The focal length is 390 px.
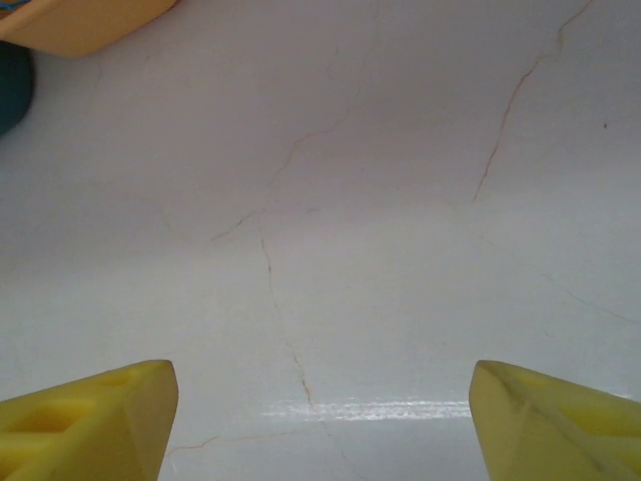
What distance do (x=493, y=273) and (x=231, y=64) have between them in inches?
7.61

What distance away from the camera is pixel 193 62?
0.250m

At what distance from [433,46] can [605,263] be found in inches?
5.26

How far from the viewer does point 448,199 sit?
7.97 inches

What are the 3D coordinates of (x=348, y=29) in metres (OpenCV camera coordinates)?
(0.016, -0.116, 0.215)

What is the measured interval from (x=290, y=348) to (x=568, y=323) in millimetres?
148

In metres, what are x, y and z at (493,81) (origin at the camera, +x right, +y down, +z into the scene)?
(0.086, -0.078, 0.191)

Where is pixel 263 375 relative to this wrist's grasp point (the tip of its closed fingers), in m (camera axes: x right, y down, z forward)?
(-0.036, 0.051, 0.153)

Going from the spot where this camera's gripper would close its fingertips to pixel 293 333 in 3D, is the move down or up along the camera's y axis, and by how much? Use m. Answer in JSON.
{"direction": "down", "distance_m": 0.022}

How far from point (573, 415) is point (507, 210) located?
139mm

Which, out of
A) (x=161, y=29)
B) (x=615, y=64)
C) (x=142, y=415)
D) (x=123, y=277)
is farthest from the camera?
(x=123, y=277)

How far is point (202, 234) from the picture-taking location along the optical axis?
0.839 feet

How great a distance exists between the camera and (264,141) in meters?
0.236

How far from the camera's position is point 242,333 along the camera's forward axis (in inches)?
9.85

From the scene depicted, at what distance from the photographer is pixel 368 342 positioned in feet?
0.728

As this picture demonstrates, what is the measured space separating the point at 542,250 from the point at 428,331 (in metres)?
0.069

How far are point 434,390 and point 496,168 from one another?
0.120m

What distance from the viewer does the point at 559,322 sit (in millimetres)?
188

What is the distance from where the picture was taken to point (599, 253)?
181 millimetres

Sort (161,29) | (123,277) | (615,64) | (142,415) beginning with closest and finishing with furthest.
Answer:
(142,415)
(615,64)
(161,29)
(123,277)

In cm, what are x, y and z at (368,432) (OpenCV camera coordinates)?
(2.8, 11.0, 22.5)

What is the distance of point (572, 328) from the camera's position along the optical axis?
18.6 cm

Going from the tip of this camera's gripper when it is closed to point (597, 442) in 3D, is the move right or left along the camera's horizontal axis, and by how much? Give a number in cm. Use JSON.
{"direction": "right", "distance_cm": 4.1}

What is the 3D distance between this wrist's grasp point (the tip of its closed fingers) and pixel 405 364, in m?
0.134

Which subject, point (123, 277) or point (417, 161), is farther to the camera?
point (123, 277)

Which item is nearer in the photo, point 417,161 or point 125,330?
point 417,161

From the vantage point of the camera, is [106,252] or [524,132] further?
[106,252]
